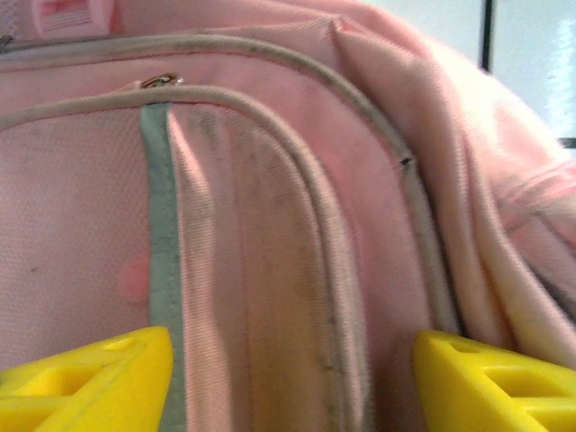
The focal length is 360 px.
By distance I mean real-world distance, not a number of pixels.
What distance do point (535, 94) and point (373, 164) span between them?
0.082 metres

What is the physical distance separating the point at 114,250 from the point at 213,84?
65 millimetres

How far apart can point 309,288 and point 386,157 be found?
0.043 metres

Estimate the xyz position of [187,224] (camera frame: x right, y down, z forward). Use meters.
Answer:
(-0.029, 0.002, 0.104)

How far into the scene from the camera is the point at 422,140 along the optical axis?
3.87 inches

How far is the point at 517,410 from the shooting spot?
2.25 inches

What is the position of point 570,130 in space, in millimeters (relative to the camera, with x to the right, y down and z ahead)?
(104, -32, 130)

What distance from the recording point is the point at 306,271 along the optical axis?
0.095 metres

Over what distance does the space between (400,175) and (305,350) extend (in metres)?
0.054

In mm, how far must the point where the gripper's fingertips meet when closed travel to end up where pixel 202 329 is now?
27

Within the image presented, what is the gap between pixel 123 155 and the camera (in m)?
0.115

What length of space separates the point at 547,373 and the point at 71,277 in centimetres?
13.4

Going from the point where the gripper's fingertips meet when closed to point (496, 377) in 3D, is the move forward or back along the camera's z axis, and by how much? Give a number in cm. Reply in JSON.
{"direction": "back", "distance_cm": 2.3}

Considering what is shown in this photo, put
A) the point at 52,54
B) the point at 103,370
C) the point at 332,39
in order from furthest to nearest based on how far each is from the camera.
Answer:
the point at 52,54
the point at 332,39
the point at 103,370

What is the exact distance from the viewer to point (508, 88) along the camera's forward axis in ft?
0.445

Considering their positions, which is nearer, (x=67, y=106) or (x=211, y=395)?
(x=211, y=395)

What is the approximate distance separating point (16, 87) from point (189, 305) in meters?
0.120

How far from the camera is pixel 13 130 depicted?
4.96 inches

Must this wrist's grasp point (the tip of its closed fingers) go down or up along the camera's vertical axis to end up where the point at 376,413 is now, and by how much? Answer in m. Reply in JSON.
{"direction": "down", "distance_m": 0.019}

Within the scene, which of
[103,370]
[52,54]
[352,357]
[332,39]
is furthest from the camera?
[52,54]

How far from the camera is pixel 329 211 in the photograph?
0.094 m

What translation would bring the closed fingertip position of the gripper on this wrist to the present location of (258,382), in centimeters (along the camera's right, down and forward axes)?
(-0.9, 1.3, 0.9)

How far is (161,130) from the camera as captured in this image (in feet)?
0.352

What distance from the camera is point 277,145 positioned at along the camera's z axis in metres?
0.098

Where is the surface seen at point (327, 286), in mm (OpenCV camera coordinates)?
(10, 18, 92)

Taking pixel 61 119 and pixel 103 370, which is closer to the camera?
pixel 103 370
